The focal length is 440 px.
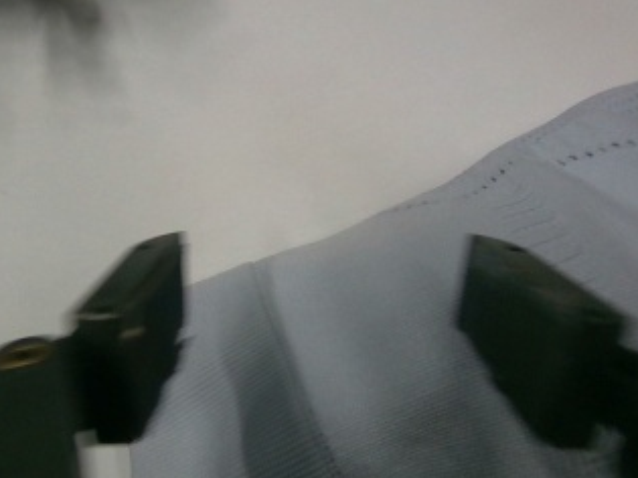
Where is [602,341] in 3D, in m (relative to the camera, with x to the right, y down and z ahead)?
(0.042, 0.015, 0.069)

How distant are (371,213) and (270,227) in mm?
46

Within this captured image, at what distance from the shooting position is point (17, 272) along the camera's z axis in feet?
0.642

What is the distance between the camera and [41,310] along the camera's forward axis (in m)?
0.184

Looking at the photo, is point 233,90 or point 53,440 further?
point 233,90

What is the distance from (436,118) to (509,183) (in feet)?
0.221

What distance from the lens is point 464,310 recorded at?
101mm

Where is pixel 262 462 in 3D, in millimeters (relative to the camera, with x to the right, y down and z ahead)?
(-17, 65, 126)

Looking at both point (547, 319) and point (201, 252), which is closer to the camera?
point (547, 319)

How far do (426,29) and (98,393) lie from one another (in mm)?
271

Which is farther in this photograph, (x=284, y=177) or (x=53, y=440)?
(x=284, y=177)

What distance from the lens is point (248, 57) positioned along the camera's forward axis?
0.268 metres

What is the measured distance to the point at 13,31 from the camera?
0.999 ft

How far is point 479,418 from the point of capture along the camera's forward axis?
0.120 m

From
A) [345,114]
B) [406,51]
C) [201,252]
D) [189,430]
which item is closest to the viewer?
[189,430]

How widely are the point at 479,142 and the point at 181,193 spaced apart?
0.484 feet

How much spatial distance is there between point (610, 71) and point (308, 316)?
0.685 ft

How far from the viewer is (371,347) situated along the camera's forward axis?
0.141 m

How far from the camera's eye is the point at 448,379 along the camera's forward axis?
12.8 cm

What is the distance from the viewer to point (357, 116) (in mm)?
235

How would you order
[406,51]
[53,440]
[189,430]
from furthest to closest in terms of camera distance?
[406,51], [189,430], [53,440]

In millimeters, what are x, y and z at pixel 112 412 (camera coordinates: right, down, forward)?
(-34, 28, 69)

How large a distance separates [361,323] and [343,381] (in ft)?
0.067
